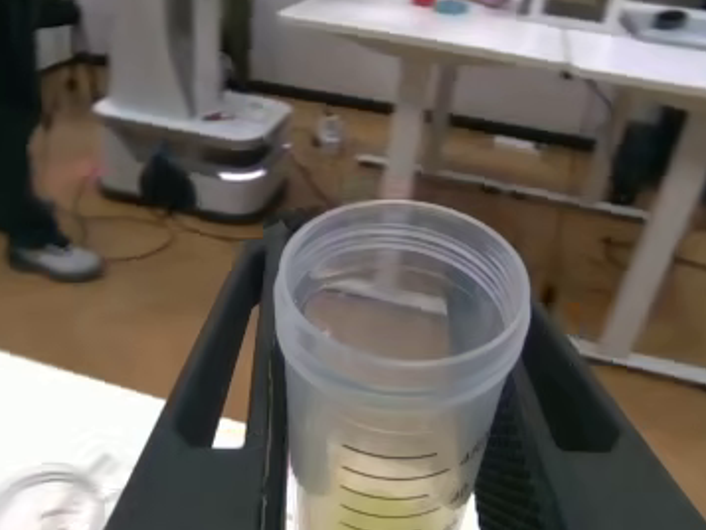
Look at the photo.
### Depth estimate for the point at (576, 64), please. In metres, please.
1.246 m

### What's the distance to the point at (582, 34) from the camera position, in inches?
60.3 in

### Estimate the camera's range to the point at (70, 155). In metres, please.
2.356 m

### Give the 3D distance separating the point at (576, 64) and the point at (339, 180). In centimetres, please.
127.6 cm

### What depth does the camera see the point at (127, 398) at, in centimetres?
36.2 cm

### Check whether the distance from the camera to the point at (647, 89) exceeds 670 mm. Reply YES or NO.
YES

